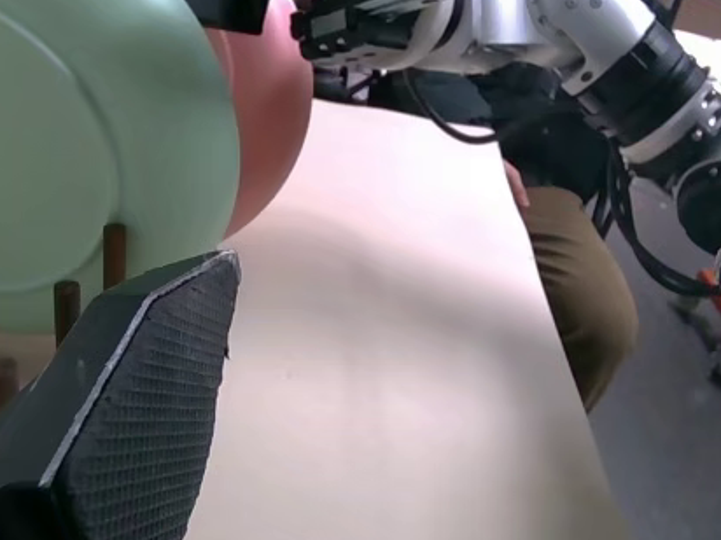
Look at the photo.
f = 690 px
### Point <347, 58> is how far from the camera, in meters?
0.312 m

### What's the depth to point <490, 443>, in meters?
0.340 m

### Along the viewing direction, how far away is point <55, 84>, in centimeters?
23.3 cm

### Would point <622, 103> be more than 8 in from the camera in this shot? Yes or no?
Yes

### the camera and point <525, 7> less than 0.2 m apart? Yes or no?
No

